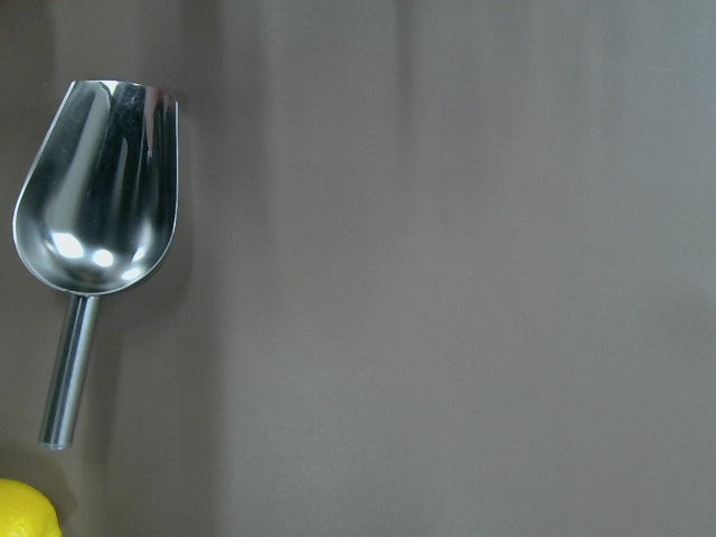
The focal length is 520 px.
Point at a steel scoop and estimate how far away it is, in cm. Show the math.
Position in the image: (95, 209)
Opposite edges: (14, 232), (136, 281)
Size in pixels = √((136 − 14)² + (281 − 232)²) = 131 px
Real size ≈ 7.7 cm
Distance = focal length × real size / size in pixels = 520 × 7.7 / 131 = 30.6 cm
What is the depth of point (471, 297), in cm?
38.3
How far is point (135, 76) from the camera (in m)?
0.358
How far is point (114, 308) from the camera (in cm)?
36.6
